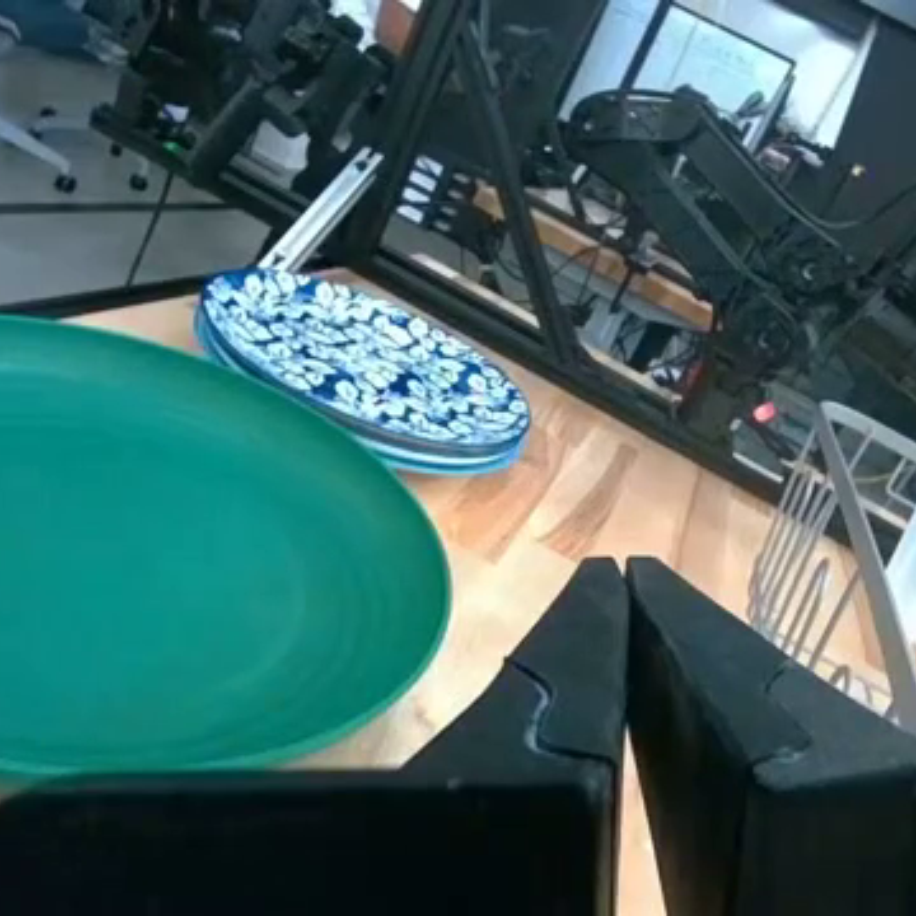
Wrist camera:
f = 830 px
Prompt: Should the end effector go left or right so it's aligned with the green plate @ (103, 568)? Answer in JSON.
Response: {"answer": "left"}

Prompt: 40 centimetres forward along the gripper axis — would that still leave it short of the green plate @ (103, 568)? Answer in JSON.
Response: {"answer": false}

